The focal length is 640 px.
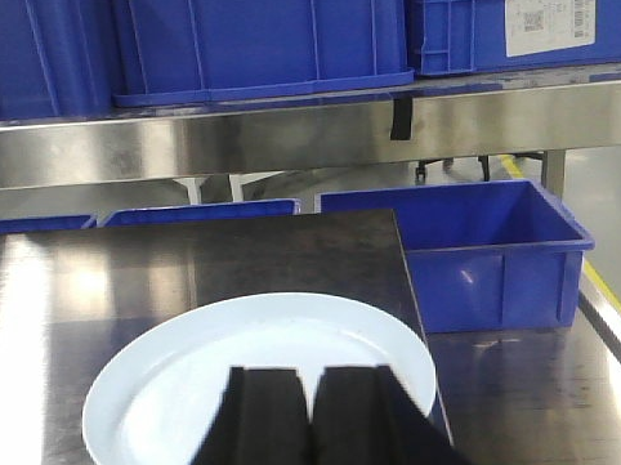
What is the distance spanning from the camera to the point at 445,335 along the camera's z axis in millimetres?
1158

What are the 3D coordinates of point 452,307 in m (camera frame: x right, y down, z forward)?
(0.252, 0.132, 1.131)

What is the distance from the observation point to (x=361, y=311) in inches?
15.87

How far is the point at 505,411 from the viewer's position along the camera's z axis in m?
0.952

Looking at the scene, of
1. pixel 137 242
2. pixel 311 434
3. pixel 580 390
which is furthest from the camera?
pixel 580 390

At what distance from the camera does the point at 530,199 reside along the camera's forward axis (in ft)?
4.035

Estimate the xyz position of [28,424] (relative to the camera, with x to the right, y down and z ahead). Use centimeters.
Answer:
(-15.6, 10.6, 35.4)

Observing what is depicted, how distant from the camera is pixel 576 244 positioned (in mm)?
1071

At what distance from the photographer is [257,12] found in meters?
0.728

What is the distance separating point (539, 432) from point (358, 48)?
1.919 feet

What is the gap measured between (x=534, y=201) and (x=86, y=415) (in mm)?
1054

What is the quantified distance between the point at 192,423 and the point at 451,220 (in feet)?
3.268

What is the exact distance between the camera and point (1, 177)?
612 millimetres

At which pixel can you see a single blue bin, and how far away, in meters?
(474,254), 1.083 meters

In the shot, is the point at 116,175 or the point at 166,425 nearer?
the point at 166,425

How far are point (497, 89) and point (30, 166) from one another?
44.1 centimetres

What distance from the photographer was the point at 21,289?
516mm

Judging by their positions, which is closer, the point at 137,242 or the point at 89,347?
the point at 89,347
